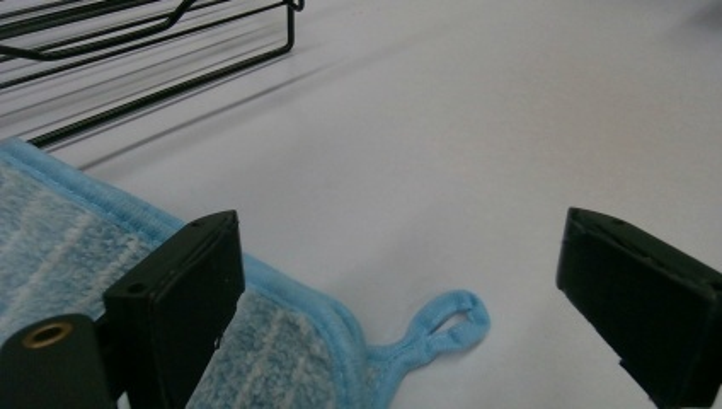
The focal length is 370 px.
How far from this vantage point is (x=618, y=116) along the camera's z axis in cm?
22.9

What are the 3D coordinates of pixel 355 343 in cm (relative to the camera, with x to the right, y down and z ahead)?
(-0.2, 5.0, 13.1)

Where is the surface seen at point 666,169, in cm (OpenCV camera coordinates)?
(17.2, -1.9, 20.4)

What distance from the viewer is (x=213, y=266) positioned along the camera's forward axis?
8.0 centimetres

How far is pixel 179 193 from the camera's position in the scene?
0.17 m

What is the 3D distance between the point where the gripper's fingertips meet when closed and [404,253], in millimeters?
49

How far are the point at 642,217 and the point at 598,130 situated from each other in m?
0.06

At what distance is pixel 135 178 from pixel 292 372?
0.373 feet

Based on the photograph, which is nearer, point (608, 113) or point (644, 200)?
point (644, 200)

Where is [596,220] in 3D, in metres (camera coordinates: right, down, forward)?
(0.052, 0.004, 0.080)

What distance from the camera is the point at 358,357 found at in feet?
0.42

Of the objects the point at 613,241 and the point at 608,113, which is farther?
the point at 608,113

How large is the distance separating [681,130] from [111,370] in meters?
0.30

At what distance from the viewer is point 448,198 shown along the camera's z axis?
7.01 inches

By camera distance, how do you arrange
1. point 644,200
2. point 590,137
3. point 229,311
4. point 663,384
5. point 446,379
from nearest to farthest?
point 663,384 < point 229,311 < point 446,379 < point 644,200 < point 590,137

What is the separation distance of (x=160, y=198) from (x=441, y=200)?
0.13 meters

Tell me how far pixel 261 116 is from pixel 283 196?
0.06 meters

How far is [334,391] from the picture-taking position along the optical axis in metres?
0.12

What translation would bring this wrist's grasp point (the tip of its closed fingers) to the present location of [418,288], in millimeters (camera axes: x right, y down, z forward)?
(13, 28, 36)

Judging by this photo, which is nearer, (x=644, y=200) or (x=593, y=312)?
(x=593, y=312)

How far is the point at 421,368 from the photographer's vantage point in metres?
0.13

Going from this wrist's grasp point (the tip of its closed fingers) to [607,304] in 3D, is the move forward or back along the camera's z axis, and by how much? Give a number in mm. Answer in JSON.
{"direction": "back", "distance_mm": 35}

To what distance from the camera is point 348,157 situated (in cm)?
18.7

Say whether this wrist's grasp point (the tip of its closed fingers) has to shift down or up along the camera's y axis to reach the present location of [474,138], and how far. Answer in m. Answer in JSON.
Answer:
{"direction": "up", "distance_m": 0.043}

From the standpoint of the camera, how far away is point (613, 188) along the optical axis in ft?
0.63

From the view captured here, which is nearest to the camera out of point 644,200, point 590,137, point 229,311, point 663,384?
point 663,384

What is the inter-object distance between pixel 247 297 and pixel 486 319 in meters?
0.09
